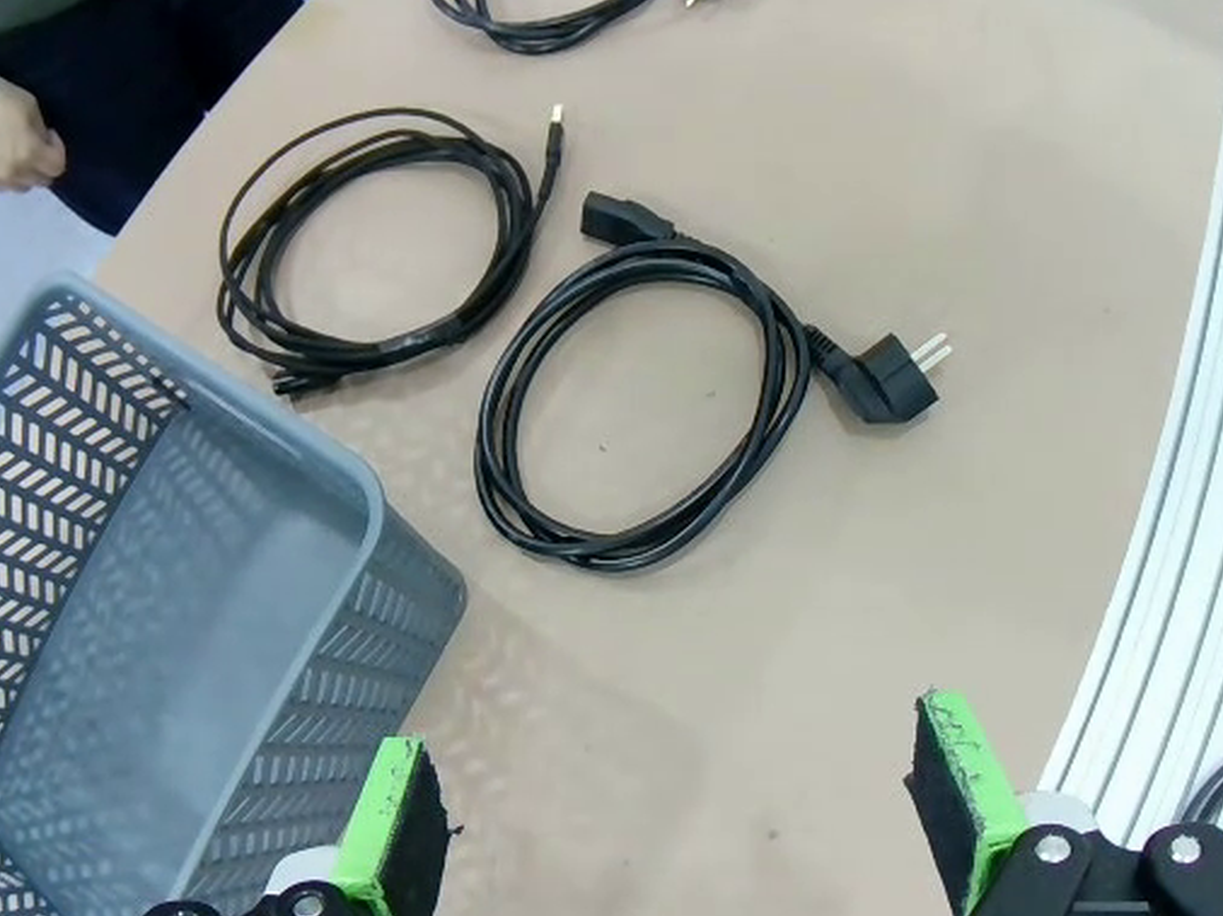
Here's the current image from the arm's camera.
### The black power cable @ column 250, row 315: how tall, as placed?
about 2.1 cm

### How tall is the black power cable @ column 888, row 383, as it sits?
about 3.0 cm

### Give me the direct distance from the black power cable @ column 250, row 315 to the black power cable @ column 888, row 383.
about 31.7 cm

